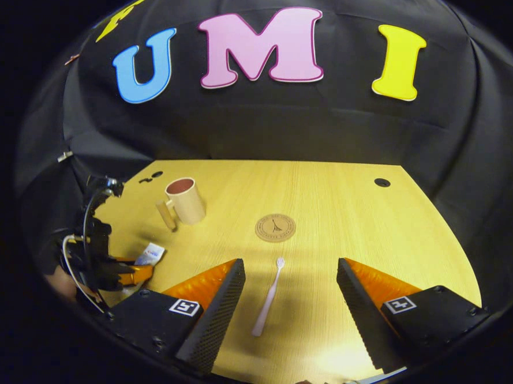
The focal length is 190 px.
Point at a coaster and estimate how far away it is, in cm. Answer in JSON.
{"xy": [275, 227], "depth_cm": 39.7}
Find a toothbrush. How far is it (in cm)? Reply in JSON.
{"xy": [269, 297], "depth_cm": 24.4}
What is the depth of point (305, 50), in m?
0.38
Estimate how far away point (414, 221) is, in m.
0.37
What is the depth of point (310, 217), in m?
0.42
